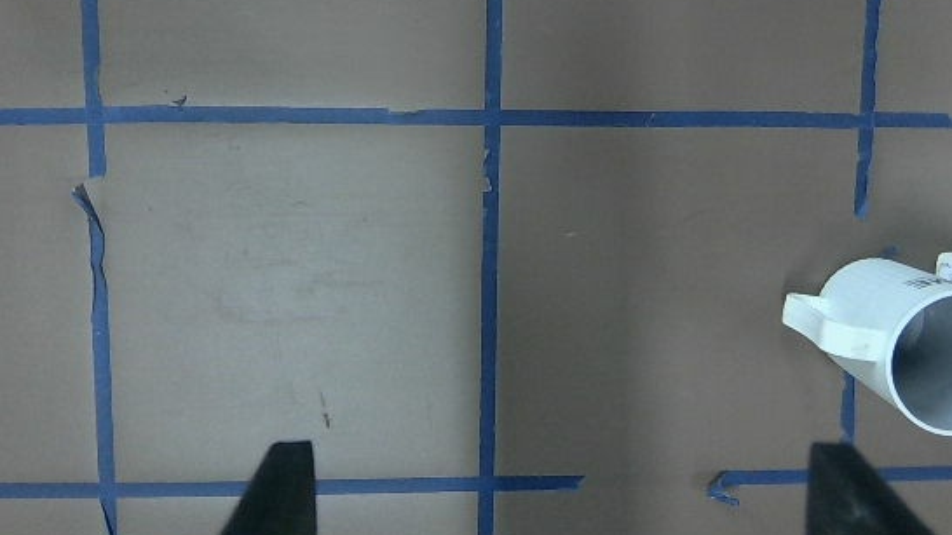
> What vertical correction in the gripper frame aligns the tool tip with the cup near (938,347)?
down 9.2 cm
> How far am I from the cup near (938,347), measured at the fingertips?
approximately 44.3 cm
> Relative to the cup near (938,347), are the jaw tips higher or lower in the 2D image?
lower
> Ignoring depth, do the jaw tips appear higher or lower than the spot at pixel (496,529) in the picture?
higher
